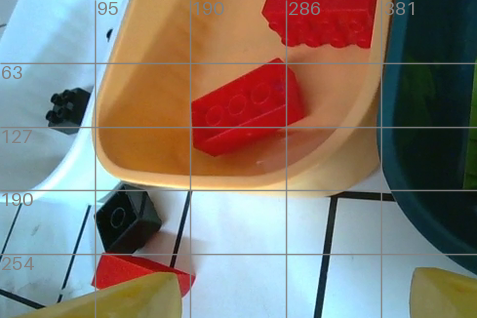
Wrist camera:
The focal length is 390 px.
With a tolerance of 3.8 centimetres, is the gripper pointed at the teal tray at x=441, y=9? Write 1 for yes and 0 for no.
0
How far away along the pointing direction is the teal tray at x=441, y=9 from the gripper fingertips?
11.2 centimetres
